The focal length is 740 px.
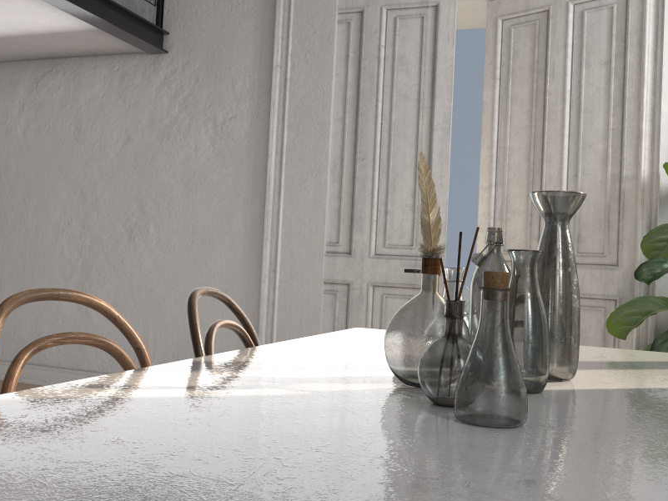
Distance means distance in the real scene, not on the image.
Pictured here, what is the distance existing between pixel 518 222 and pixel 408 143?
2.81 feet

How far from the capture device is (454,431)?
97 cm

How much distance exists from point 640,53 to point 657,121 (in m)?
0.41

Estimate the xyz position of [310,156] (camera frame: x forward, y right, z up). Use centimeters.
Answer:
(484, -15, 62)

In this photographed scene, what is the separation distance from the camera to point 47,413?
0.95 m

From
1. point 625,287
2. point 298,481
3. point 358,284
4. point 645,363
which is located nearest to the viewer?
point 298,481

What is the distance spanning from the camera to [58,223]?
5.51 meters

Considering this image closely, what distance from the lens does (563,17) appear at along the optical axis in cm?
452

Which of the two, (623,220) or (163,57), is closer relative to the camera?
(623,220)

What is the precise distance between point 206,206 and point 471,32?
40223mm

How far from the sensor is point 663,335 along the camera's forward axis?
365 cm

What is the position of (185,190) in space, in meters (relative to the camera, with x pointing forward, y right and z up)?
(5.15, -1.04, 0.42)

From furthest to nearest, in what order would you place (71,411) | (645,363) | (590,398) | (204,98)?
(204,98), (645,363), (590,398), (71,411)

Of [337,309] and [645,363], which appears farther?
[337,309]

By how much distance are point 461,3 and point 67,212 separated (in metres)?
3.22

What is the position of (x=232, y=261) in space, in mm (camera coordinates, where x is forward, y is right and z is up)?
(5003, -690, -73)

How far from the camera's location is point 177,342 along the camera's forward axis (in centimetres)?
512

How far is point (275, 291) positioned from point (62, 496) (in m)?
4.24

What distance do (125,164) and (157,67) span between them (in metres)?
0.74

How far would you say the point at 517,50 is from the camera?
15.6 feet

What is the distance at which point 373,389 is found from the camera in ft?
4.17

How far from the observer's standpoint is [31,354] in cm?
128

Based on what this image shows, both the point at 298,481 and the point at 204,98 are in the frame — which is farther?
the point at 204,98
